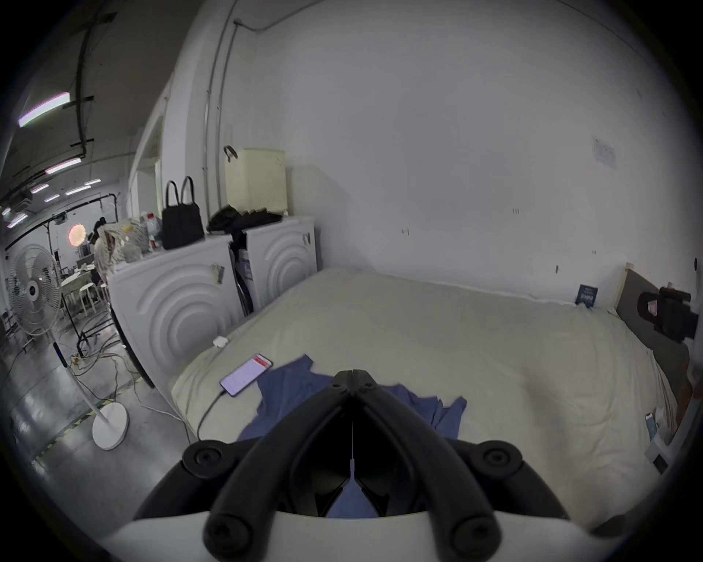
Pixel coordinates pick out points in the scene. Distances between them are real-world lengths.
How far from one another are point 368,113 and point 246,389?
1.51 m

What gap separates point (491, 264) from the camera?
1.04 meters

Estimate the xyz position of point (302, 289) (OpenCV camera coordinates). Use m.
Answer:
(-0.246, 0.038, 1.023)

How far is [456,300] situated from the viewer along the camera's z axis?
865 mm

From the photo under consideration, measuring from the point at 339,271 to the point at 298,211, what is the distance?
2.168 ft

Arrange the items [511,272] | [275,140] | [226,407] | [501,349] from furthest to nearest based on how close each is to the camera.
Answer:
[275,140], [511,272], [501,349], [226,407]

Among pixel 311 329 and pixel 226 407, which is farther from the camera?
pixel 311 329

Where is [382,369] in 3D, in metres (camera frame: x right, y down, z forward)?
(0.086, 0.244, 0.545)

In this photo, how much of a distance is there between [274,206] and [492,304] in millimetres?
1418

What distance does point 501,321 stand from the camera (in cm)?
68.7

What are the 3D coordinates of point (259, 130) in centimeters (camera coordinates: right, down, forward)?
(-79.3, -130.5, 137.3)

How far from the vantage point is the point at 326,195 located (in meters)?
1.38

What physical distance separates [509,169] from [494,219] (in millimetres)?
305

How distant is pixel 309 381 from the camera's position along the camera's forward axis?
51.6 cm

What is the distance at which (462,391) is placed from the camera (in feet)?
1.45

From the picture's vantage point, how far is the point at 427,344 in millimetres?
623

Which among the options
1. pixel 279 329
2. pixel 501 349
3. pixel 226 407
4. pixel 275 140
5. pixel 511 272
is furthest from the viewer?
pixel 275 140

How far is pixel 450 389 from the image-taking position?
453 mm

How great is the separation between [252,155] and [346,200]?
691 mm

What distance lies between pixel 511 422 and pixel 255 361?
2.412 ft

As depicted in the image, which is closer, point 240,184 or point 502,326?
point 502,326

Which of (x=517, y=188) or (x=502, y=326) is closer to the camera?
(x=502, y=326)

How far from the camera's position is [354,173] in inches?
48.38
